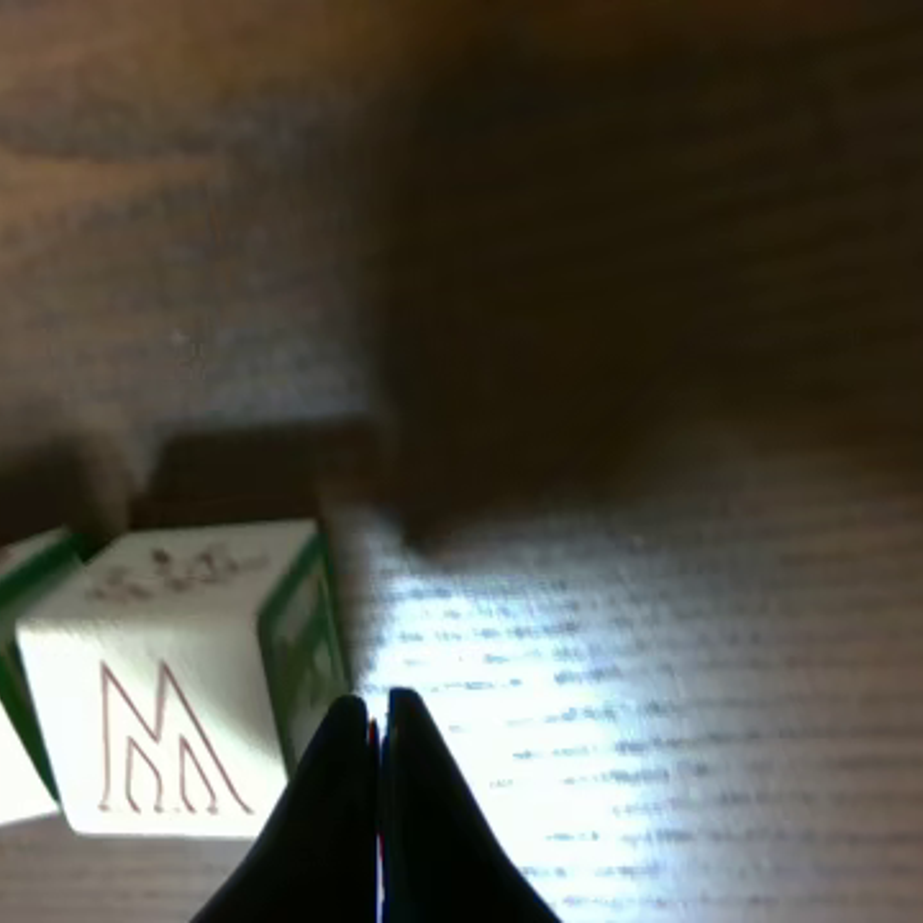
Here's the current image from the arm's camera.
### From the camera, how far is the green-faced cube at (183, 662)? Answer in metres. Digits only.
0.092

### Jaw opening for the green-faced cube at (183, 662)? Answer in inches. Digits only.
1.6

